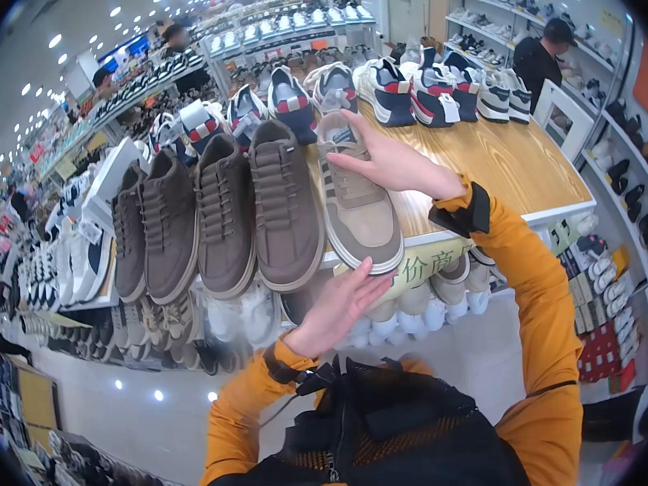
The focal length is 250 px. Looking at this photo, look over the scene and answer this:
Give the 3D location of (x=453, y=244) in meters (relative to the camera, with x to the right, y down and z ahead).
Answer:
(0.206, 0.003, 0.360)

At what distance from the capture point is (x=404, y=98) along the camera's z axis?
44.5cm

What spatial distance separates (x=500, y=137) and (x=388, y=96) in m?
0.303

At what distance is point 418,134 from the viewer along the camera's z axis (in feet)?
1.578

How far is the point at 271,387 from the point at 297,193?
281mm

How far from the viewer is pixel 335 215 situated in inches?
13.43

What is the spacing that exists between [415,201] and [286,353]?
1.034 ft

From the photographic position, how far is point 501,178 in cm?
39.9

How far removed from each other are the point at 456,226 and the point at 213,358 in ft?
3.653

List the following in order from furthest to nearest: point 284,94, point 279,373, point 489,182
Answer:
point 284,94, point 489,182, point 279,373

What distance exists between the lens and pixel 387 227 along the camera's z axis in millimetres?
308

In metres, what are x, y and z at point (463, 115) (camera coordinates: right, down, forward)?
(0.340, -0.308, 0.479)

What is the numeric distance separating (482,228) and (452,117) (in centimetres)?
32.3

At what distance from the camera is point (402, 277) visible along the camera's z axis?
373mm

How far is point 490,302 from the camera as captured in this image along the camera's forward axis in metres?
0.980

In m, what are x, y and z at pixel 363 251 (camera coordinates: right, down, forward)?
(0.049, 0.011, 0.312)

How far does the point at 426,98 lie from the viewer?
1.489 feet

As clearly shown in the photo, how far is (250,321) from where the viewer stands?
63.6cm

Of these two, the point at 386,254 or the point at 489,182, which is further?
the point at 489,182

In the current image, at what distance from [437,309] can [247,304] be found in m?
0.742

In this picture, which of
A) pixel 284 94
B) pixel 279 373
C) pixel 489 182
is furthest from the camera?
pixel 284 94

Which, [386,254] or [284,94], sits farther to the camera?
[284,94]
